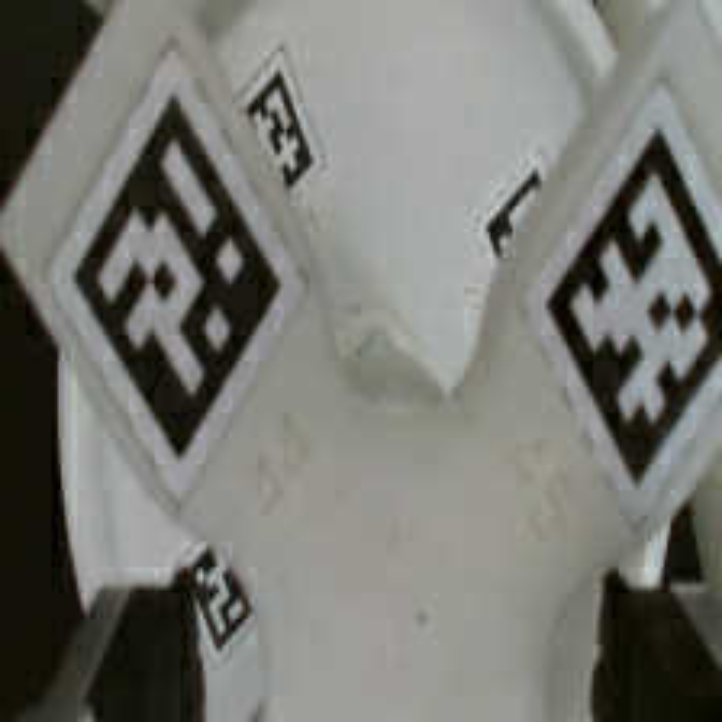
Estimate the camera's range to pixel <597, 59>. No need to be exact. 16 cm
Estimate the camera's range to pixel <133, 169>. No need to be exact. 7 cm
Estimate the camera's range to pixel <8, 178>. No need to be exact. 17 cm
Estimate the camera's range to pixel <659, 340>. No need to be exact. 7 cm
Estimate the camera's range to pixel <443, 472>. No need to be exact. 7 cm
